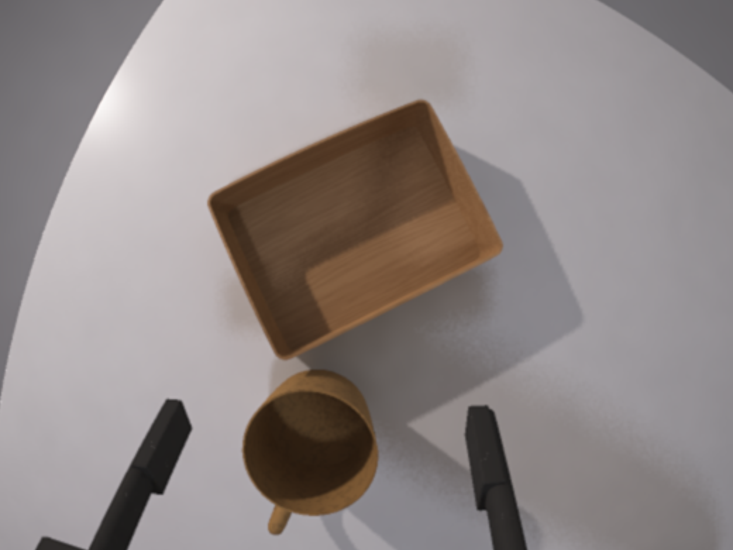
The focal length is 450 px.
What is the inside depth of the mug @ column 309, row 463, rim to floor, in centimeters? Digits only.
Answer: 7.5
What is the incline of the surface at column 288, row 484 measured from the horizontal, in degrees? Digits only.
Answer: 90
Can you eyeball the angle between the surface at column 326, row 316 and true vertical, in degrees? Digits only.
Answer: 90
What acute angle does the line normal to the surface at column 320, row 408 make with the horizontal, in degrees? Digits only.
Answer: 90
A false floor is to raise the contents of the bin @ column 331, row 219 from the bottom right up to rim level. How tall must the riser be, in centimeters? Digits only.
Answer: 4.4
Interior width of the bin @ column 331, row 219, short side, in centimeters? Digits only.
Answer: 10.9
